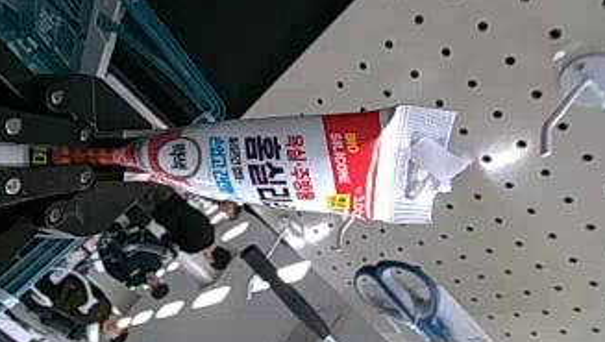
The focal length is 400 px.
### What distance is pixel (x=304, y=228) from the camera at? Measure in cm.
48.9 centimetres

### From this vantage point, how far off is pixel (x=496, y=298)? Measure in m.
0.397 metres

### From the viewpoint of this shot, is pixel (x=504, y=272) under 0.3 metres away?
no

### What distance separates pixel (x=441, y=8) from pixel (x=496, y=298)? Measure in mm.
293 millimetres

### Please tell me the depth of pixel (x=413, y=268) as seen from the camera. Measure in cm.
30.0 centimetres

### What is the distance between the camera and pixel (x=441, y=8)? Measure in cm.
25.2 centimetres

